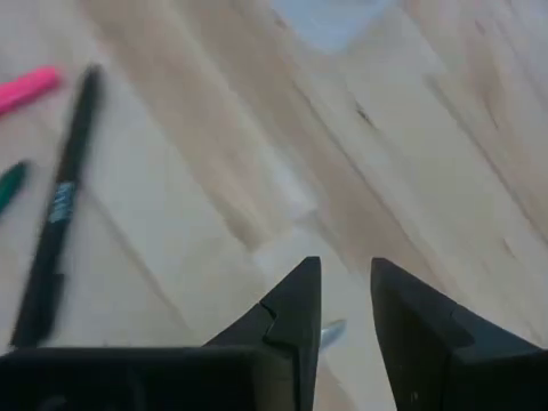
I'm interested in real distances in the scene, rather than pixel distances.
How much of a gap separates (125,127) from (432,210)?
17.5 centimetres

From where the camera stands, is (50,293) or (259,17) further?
(259,17)

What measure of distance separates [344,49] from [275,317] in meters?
0.202

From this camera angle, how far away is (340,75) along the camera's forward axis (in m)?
0.222

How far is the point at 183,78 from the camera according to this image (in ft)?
0.682

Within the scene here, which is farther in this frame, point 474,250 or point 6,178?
point 474,250

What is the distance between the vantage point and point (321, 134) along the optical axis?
213 millimetres

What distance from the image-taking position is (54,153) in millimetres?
190

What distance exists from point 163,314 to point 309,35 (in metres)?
0.177

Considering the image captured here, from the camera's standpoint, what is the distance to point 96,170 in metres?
0.191

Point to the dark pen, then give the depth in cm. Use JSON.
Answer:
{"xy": [57, 206], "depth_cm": 17.8}

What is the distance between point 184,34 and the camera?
21.3 centimetres

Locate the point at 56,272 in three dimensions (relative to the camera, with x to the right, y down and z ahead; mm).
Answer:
(-97, 30, 175)

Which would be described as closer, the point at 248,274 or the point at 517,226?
the point at 248,274

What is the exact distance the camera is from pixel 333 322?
0.626 feet

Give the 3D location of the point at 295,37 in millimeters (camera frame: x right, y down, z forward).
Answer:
(13, -101, 223)

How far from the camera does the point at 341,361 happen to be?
0.187 metres

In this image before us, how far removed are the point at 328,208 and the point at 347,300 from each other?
51 millimetres
